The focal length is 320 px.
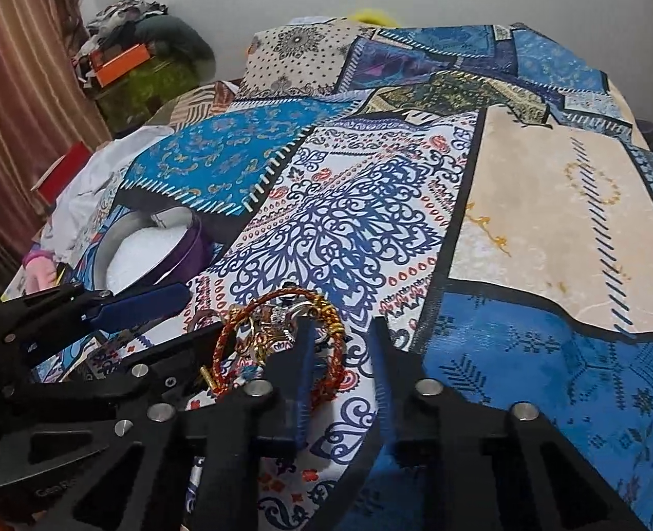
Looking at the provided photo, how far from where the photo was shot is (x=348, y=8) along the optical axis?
41.60 inches

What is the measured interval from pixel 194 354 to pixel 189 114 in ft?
3.453

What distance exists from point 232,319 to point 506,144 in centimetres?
21.7

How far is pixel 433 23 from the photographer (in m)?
1.009

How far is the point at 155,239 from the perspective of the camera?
0.742ft

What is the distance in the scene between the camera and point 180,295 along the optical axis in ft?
0.523

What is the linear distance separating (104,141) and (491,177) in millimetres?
1956

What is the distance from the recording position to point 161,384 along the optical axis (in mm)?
104

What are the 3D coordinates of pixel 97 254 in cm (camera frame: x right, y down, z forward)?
(-18.8, -0.6, 21.1)

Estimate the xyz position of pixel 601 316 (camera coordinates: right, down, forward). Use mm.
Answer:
(132, 27, 109)

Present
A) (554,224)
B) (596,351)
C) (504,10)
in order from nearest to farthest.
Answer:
(596,351) < (554,224) < (504,10)

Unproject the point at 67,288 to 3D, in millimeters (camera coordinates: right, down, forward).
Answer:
(-149, 16, 138)

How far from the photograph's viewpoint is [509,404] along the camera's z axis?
87 mm

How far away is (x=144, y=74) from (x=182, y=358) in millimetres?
1633

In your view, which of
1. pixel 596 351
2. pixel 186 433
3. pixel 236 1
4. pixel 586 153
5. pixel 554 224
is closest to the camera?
pixel 186 433

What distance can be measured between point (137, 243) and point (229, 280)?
0.126m

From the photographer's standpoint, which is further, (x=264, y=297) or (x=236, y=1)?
(x=236, y=1)

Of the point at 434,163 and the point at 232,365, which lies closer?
the point at 232,365

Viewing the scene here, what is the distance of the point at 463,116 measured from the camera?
214 mm

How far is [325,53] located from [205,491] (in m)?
0.640

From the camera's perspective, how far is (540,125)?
0.778 ft

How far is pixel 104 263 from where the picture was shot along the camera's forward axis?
0.705ft
